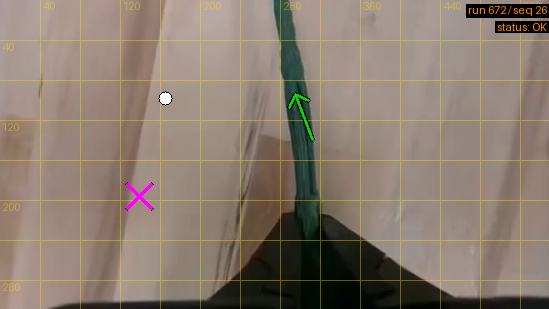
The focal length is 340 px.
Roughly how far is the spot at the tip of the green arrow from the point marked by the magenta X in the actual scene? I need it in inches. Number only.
2.7
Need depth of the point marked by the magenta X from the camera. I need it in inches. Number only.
5.0
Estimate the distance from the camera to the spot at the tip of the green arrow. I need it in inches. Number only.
4.6
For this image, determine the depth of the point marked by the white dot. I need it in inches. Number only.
4.9
